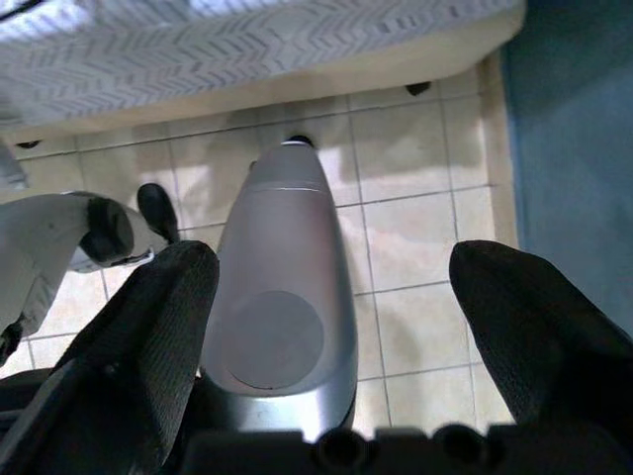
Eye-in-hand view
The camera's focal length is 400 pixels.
The surface at (537, 273) is it farther from camera than the surface at (497, 152)? no
How far into the scene is the surface at (266, 119), counting from the camera? Roughly 70.3 centimetres from the viewpoint.
Depth of the tiled floor located at (415, 148) from the viewer? I'd say 71.8 centimetres.
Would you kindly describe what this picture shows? A smooth grey robot part with a round cap is seen from above between two black gripper fingers, over light tiles beside a surface with a zigzag-patterned cloth.
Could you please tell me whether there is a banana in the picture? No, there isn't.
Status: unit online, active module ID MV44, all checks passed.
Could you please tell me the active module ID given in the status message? MV44
How far back from the surface at (567, 191) is the surface at (360, 223) along the optical axis? 16.6 centimetres behind.
